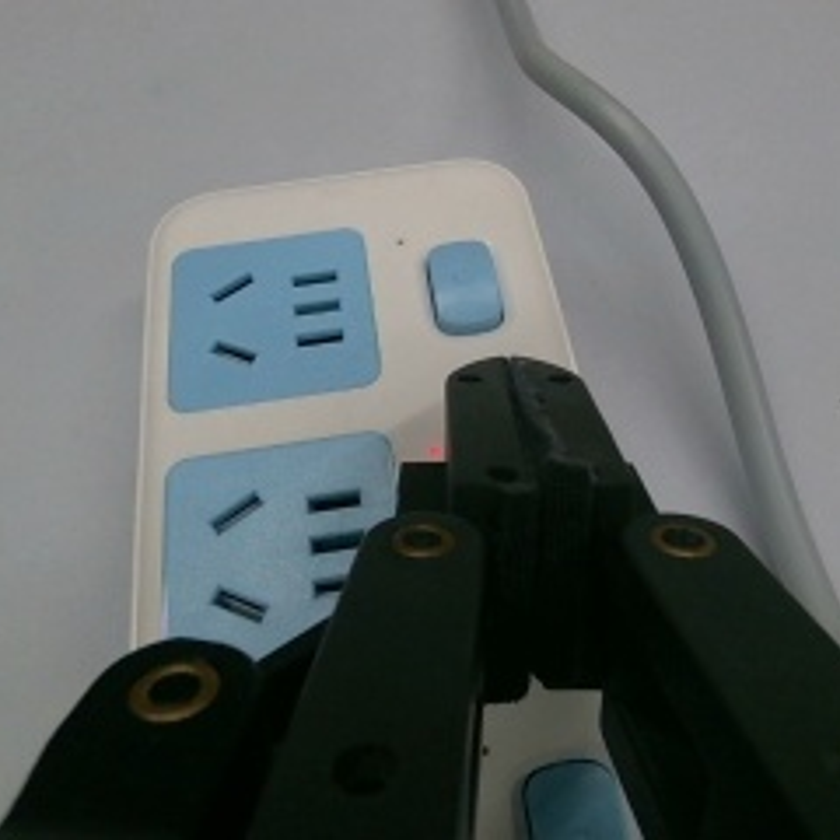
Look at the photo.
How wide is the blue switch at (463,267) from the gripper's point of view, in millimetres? Just about 12 millimetres.
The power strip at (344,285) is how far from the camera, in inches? 5.1 inches, roughly.
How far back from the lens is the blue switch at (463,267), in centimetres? Looks like 13.0 centimetres.
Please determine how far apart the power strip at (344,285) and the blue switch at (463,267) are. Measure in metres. Roughly 0.021 metres in a straight line.
